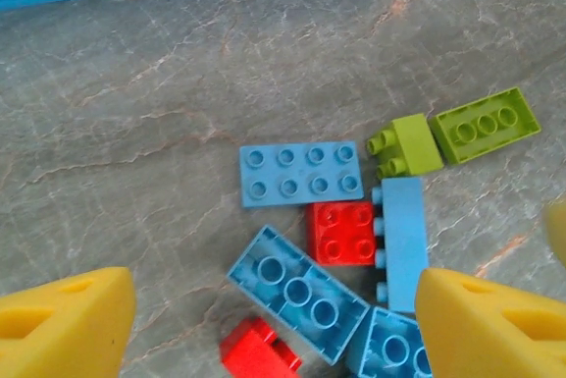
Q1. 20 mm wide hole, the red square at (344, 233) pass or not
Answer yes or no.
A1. No.

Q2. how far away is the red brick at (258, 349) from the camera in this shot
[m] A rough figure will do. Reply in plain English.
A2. The camera is separated from the red brick at (258, 349) by 0.17 m.

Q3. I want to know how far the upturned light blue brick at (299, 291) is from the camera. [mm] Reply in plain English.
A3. In this image, the depth of the upturned light blue brick at (299, 291) is roughly 186 mm.

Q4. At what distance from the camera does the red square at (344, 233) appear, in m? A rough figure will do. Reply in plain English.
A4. The distance between the lens and the red square at (344, 233) is 0.20 m.

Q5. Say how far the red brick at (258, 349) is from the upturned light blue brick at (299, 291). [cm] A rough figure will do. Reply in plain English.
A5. Straight-line distance, the red brick at (258, 349) to the upturned light blue brick at (299, 291): 3 cm.

